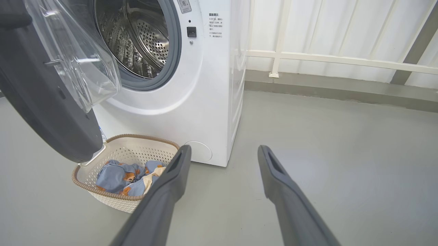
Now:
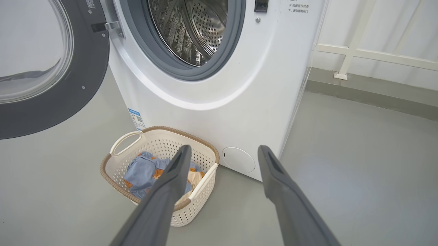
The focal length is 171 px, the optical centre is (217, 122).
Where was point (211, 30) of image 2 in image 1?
[158, 45]
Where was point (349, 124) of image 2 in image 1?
[283, 112]
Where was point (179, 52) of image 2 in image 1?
[131, 67]
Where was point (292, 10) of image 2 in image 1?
[212, 36]
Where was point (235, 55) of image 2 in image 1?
[179, 68]
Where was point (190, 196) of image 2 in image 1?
hidden
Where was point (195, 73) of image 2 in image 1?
[149, 84]
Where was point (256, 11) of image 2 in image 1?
[188, 36]
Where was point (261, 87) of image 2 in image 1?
[202, 90]
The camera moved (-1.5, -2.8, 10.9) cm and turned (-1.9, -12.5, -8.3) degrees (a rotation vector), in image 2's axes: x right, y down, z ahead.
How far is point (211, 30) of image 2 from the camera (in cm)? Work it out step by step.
In image 1: (158, 45)
Lens distortion: small
Without the rotation = (158, 45) rotated by (1.9, 12.5, 8.3) degrees = (208, 37)
Shift in y = 37 − 30 = 7 px, too small to triangulate
Estimated depth ≈ 66.3 cm
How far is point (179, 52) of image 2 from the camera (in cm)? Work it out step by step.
In image 1: (131, 67)
Lens distortion: small
Without the rotation = (131, 67) rotated by (1.9, 12.5, 8.3) degrees = (181, 56)
Shift in y = 56 − 52 = 4 px, too small to triangulate
Estimated depth ≈ 53.4 cm
